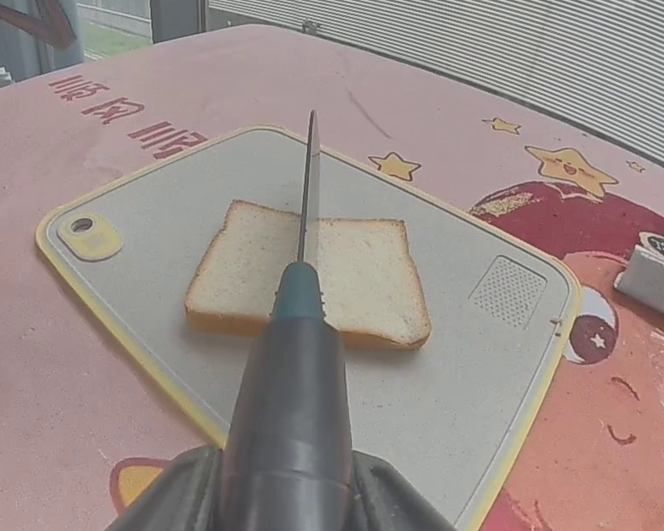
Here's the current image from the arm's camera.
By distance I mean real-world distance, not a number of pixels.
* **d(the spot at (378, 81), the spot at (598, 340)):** 0.35 meters.
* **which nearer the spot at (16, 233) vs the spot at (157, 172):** The spot at (16, 233).
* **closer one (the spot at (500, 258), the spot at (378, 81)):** The spot at (500, 258).
